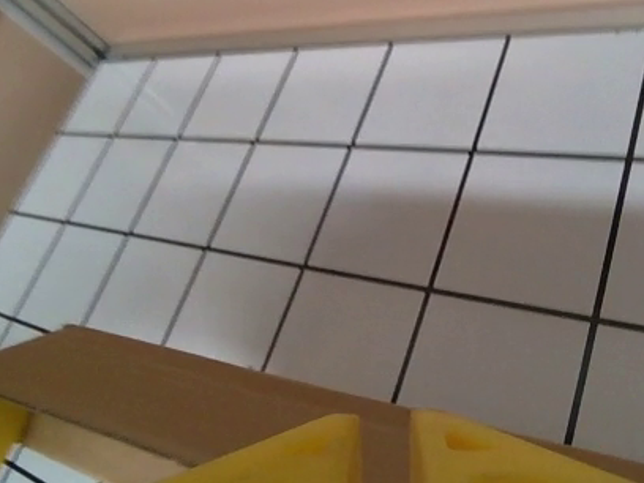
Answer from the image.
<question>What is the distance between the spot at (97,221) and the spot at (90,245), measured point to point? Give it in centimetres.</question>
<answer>The distance of the spot at (97,221) from the spot at (90,245) is about 2.5 centimetres.</answer>
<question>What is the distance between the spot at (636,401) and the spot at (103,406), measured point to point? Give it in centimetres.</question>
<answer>The distance of the spot at (636,401) from the spot at (103,406) is about 24.0 centimetres.</answer>
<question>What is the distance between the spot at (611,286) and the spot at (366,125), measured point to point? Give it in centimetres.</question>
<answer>The distance of the spot at (611,286) from the spot at (366,125) is about 22.0 centimetres.</answer>
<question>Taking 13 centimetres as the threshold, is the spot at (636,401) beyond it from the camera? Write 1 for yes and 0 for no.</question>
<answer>1</answer>
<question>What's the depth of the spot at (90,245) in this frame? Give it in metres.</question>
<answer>The spot at (90,245) sits 0.587 metres from the camera.</answer>
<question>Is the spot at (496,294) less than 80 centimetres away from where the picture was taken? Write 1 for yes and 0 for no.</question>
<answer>1</answer>
